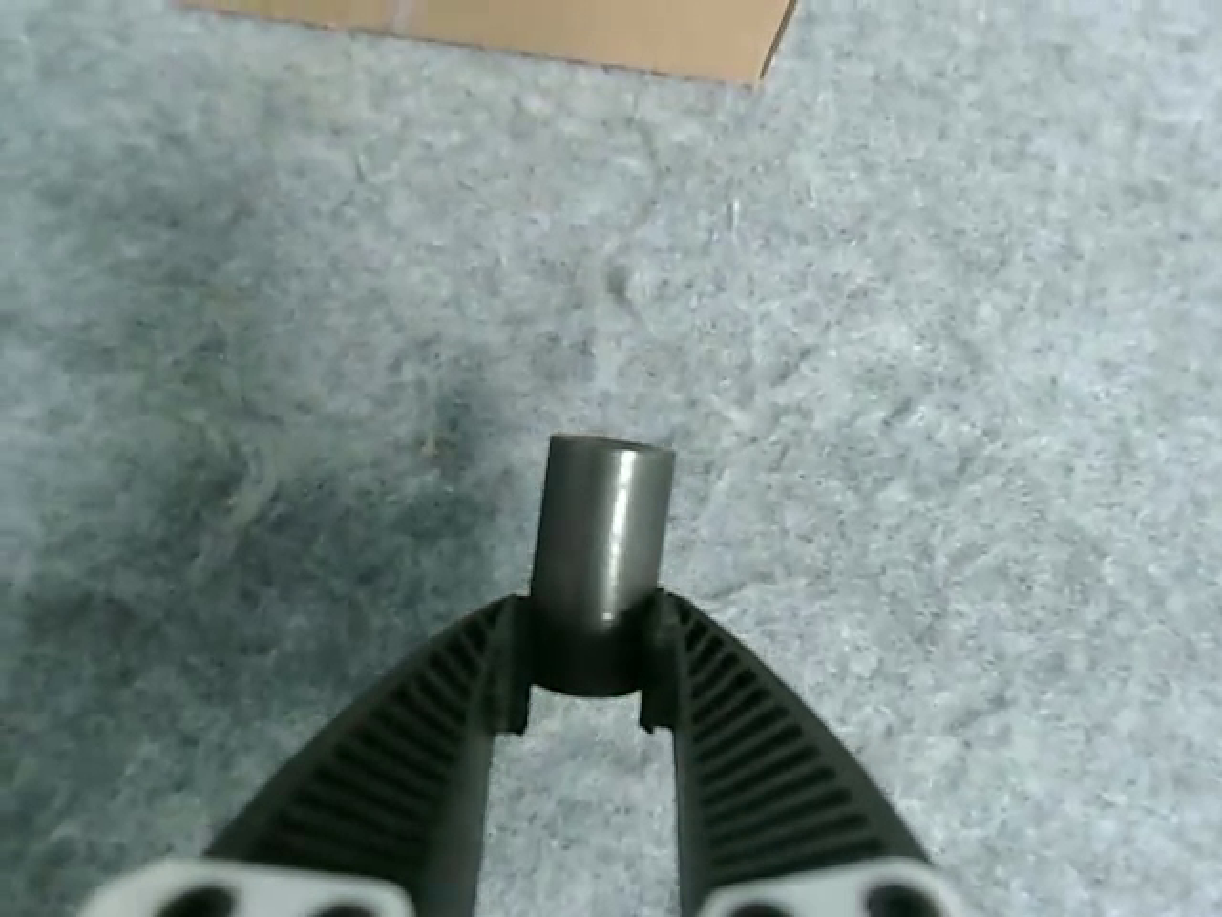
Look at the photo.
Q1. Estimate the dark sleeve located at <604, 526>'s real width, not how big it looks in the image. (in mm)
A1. In reality, the dark sleeve located at <604, 526> is 19 mm wide.

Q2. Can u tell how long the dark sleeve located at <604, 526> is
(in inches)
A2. The actual length of the dark sleeve located at <604, 526> is close to 1.5 in.

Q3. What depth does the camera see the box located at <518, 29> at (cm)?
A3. The camera sees the box located at <518, 29> at a depth of 21.2 cm.

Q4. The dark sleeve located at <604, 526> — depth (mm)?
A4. The dark sleeve located at <604, 526> lies at roughly 123 mm from the camera.

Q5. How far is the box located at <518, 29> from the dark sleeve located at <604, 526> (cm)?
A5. The vector from the box located at <518, 29> to the dark sleeve located at <604, 526> has a length of 14.7 cm.

